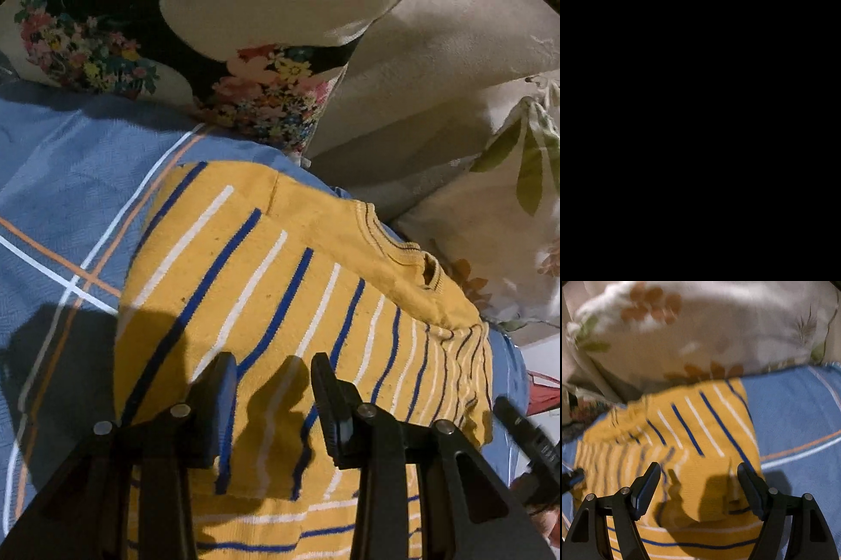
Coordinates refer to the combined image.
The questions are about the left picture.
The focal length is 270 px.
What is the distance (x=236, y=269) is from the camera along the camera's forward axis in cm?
12.6

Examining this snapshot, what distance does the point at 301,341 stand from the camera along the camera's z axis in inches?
5.14

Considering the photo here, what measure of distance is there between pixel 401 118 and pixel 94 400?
30.5 centimetres

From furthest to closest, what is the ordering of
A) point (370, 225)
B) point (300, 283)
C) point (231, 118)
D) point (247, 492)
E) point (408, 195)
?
point (408, 195)
point (370, 225)
point (231, 118)
point (300, 283)
point (247, 492)

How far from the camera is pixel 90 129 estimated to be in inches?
4.89

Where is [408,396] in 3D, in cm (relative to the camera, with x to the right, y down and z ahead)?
(9.3, 8.2, 16.0)

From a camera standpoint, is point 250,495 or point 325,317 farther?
point 325,317

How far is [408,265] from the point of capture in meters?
0.238

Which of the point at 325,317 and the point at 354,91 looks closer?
the point at 325,317

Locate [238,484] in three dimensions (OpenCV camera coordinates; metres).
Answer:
(-0.017, 0.087, 0.087)

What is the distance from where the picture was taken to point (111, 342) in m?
0.104

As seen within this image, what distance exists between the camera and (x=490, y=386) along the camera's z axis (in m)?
0.256

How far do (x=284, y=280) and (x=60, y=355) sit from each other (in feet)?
0.393

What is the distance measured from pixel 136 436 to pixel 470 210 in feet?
1.018

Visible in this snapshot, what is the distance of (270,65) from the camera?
0.126 meters

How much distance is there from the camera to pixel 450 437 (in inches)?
2.23
